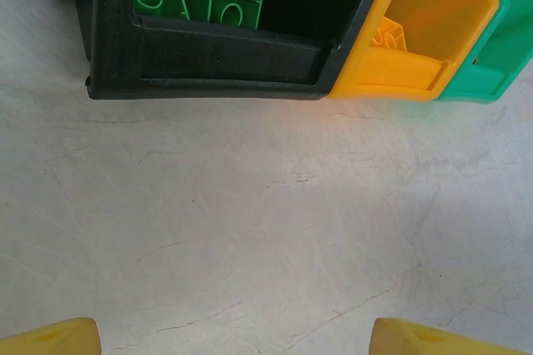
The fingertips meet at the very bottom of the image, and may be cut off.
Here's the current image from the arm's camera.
Per the wrist feed, pointing the jaws at the orange bin located at x=423, y=26 needs a move up.
The left/right displacement of the black container located at x=143, y=57 relative to the tool tip is 0.03 m to the left.
In this image, the orange bin located at x=423, y=26 sits on the gripper's right.
The forward offset of the orange bin located at x=423, y=26 from the gripper's fingertips along the gripper's pointing direction is 0.21 m.
